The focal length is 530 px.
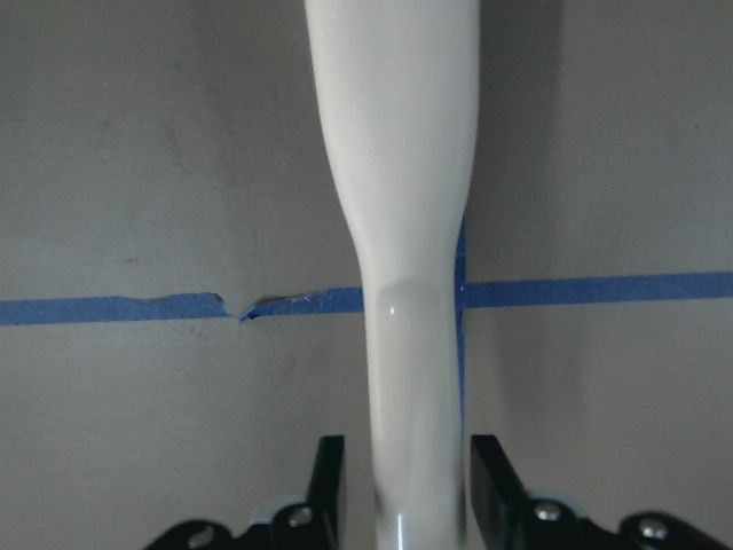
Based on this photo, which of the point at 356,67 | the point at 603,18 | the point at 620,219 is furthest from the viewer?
the point at 620,219

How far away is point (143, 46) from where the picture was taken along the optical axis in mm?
167

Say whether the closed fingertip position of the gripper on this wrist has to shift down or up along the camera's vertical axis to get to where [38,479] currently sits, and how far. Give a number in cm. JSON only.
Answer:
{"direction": "down", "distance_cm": 2.8}

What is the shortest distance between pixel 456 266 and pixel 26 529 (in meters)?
0.220

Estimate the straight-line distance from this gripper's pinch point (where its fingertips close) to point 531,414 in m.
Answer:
0.070

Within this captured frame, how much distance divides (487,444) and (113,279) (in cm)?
14.1

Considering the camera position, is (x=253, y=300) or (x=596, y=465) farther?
(x=596, y=465)

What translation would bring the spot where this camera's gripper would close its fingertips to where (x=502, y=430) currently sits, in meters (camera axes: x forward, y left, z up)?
(0.050, -0.041, -0.003)

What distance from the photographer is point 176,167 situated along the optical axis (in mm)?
179

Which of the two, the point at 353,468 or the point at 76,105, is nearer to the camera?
the point at 76,105

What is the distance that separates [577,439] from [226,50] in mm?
191

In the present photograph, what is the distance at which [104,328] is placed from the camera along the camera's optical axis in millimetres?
200

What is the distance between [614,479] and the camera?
0.217 m

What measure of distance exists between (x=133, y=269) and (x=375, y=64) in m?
0.123

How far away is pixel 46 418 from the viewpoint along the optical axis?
0.701ft

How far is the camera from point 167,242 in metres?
0.188

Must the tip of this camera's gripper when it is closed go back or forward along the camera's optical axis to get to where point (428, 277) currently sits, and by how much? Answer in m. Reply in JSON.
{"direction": "back", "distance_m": 0.034}

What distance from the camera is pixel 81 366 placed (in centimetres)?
20.5

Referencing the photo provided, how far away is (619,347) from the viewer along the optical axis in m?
0.197

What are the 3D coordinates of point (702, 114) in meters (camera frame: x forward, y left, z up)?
(0.170, -0.107, 0.052)

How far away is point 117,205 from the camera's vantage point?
184 millimetres

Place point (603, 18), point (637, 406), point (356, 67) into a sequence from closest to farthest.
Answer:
point (356, 67), point (603, 18), point (637, 406)

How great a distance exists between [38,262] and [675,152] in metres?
0.223

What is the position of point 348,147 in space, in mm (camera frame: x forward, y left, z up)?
(121, 4, 29)

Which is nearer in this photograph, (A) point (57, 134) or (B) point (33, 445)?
(A) point (57, 134)

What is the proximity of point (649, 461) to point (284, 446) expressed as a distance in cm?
14.7

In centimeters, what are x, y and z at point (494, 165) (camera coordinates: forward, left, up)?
(17.6, -4.2, 3.7)
